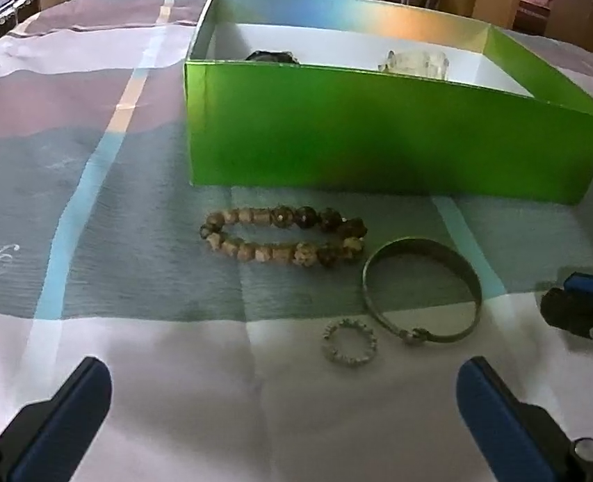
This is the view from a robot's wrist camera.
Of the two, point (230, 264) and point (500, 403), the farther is point (230, 264).
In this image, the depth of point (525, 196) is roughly 10.2 inches.
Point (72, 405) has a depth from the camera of 3.2 inches.
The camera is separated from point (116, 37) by 16.5 inches.
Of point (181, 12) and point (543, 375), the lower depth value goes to point (543, 375).
